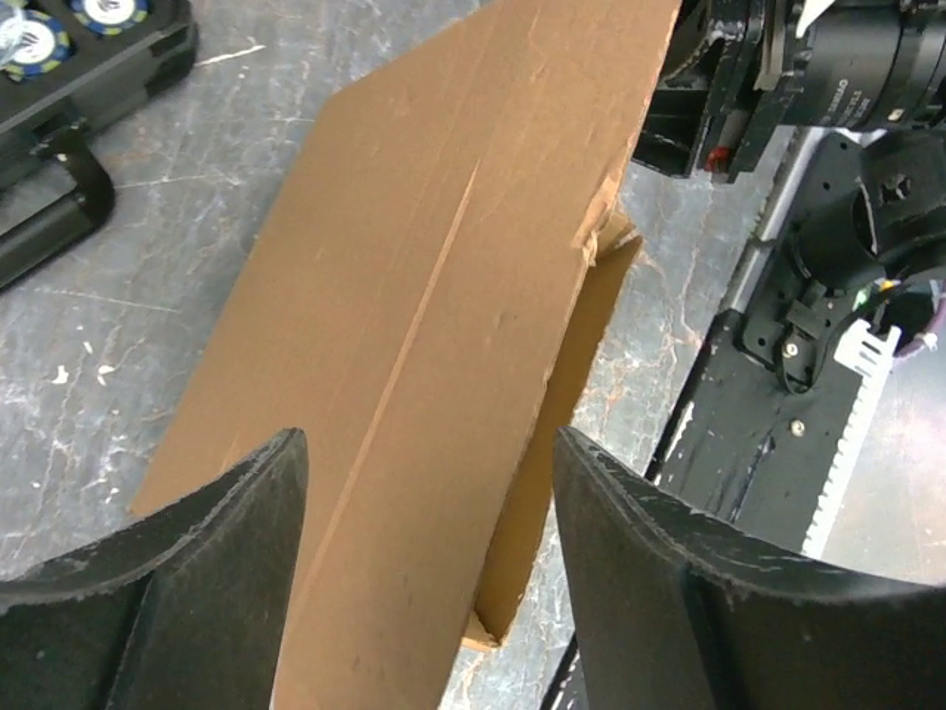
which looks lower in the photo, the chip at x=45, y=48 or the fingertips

The fingertips.

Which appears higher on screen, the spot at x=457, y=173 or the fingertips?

The spot at x=457, y=173.

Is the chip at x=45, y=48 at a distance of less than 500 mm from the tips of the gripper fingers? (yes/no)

Yes.

